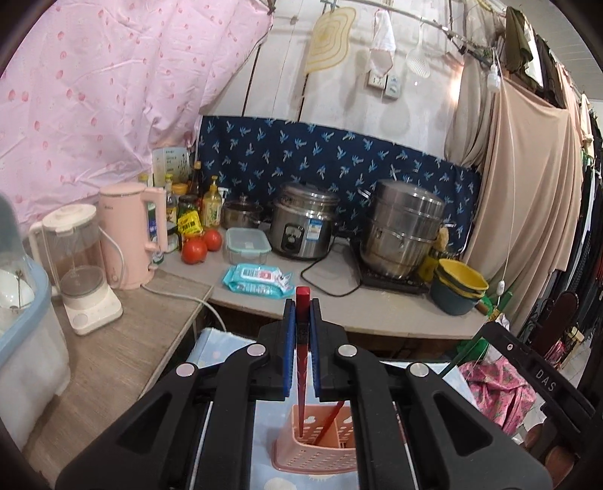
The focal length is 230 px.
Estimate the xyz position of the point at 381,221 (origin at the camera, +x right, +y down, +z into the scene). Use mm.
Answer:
(269, -78, 751)

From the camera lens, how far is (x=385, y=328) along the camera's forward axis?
0.59 metres

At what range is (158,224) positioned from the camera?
0.46 metres

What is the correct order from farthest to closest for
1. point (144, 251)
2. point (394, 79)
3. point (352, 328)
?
point (394, 79) > point (352, 328) > point (144, 251)

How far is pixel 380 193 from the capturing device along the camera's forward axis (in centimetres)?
75.5

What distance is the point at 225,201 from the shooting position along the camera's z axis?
1028 millimetres

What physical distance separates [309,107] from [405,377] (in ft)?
3.88

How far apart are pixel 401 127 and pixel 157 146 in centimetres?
115.2

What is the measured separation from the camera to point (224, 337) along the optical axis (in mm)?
472

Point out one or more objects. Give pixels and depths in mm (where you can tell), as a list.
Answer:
- red chopstick (302, 339): 118 mm
- pink perforated plastic utensil holder (315, 452)

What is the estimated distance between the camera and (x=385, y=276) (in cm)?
79.1

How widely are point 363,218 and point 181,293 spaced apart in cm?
88.5

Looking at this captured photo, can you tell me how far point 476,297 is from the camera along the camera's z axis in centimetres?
64.0

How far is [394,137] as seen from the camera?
103.3cm

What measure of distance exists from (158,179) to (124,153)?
0.922 ft

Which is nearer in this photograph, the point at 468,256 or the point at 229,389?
the point at 229,389

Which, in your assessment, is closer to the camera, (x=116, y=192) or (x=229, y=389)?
(x=229, y=389)

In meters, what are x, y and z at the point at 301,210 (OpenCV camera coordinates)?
(-0.002, -0.116, 0.798)
